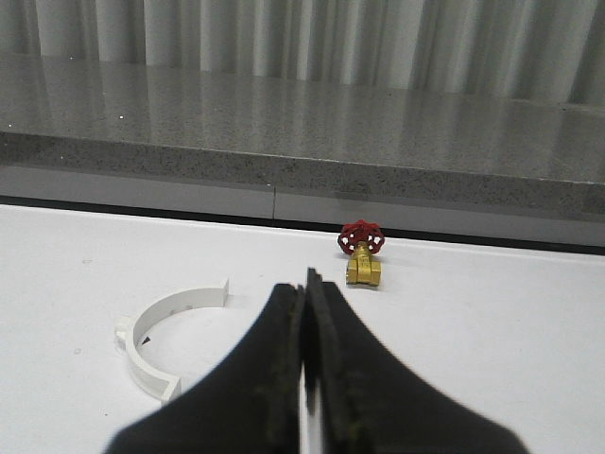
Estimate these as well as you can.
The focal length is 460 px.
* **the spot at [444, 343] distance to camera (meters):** 0.413
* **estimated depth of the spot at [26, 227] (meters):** 0.552
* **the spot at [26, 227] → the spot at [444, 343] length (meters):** 0.482
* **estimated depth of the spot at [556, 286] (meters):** 0.515
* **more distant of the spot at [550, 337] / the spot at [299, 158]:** spot at [299, 158]
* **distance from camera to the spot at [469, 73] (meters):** 1.053
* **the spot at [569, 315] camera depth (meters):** 0.466
